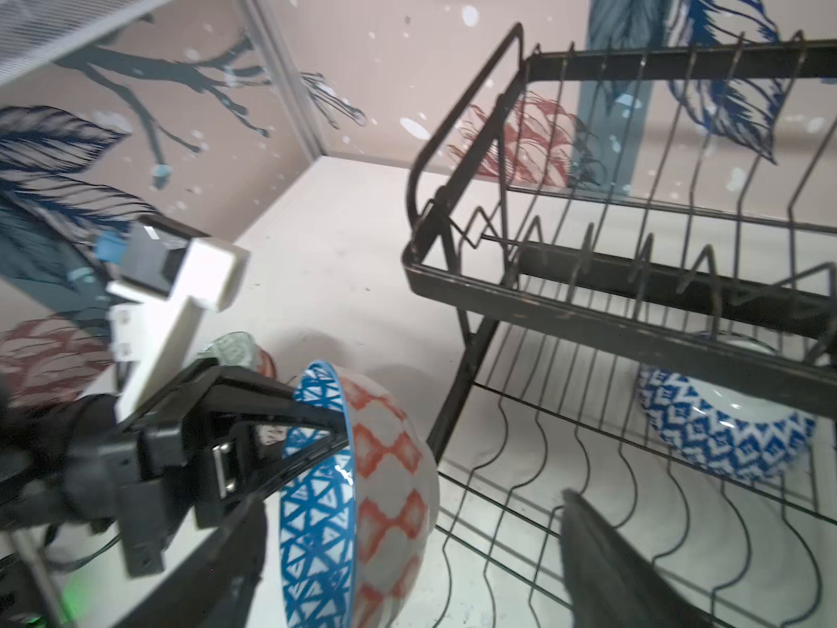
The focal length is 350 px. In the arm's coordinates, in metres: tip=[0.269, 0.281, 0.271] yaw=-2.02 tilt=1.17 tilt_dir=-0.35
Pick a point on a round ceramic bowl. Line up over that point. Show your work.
Round ceramic bowl: at (386, 478)
Spot straight below the gripper: (483, 587)
Gap right in the image ≈ -0.016 m
Gap up in the image ≈ 0.015 m
Image right, in the arm's axes = (cos(yaw), sin(yaw)) = (cos(-2.02), sin(-2.02)) = (-0.434, -0.901)
Image up, in the arm's axes = (-sin(yaw), cos(yaw)) = (0.901, -0.434)
Move = gap right × image right + gap up × image up = -0.016 × (-0.434, -0.901) + 0.015 × (0.901, -0.434) = (0.020, 0.008) m
New position = tip + move = (0.269, 0.281) + (0.020, 0.008) = (0.289, 0.289) m
Distance to move = √(0.020² + 0.008²) = 0.022 m
Already lined up (within 0.02 m)? 0.022 ≥ 0.02, so no
